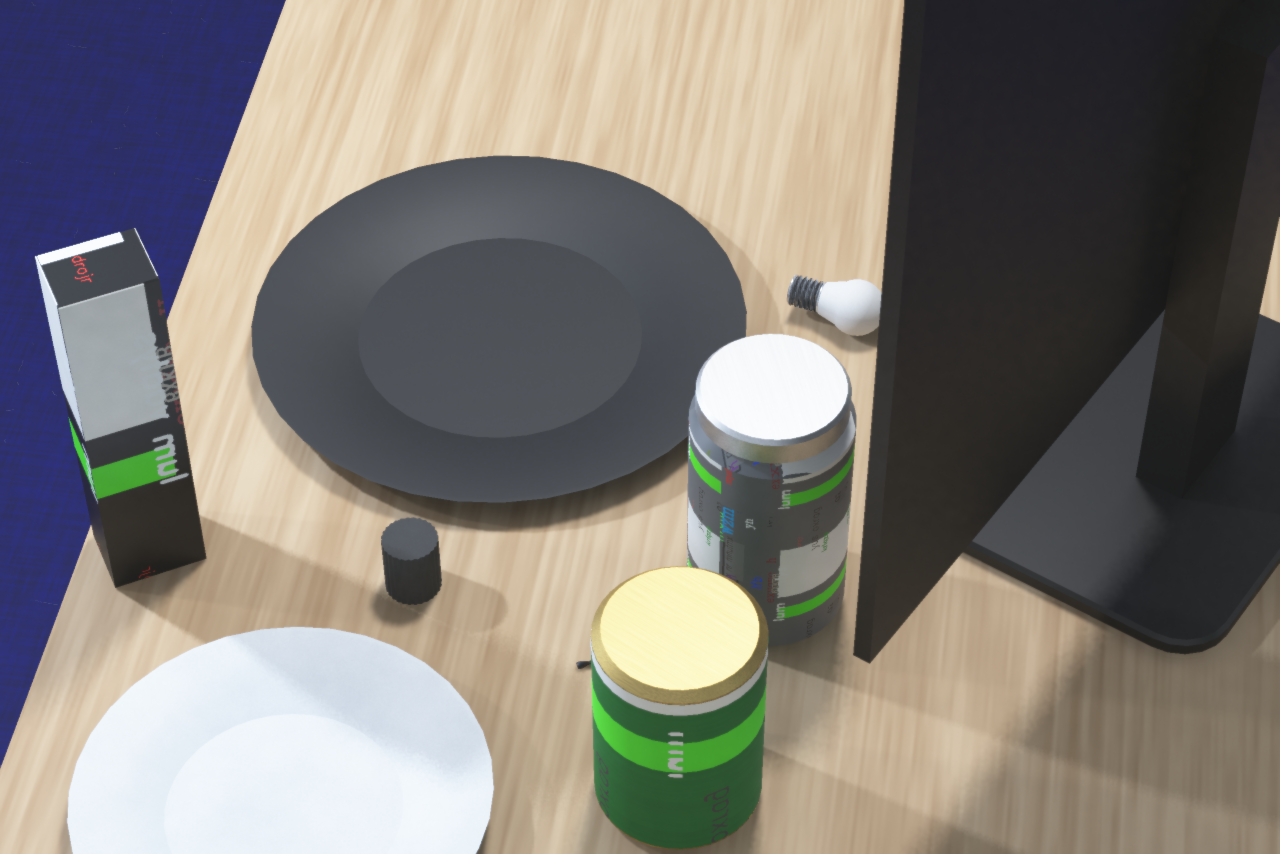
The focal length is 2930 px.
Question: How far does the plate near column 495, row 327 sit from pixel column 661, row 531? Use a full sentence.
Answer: Measured point to point, pixel column 661, row 531 and the plate near column 495, row 327 are 0.5 feet apart.

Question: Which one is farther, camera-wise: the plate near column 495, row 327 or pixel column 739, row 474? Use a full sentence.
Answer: Of the plate near column 495, row 327 and pixel column 739, row 474, the one with the larger depth is the plate near column 495, row 327.

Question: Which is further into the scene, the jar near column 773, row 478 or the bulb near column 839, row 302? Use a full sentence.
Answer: For the jar near column 773, row 478 versus the bulb near column 839, row 302, the deeper object is the bulb.

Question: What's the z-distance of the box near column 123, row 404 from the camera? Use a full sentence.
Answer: The distance from the camera to the box near column 123, row 404 is 4.3 feet.

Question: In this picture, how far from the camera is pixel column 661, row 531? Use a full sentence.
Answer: The z-distance from the camera to pixel column 661, row 531 is 4.6 feet.

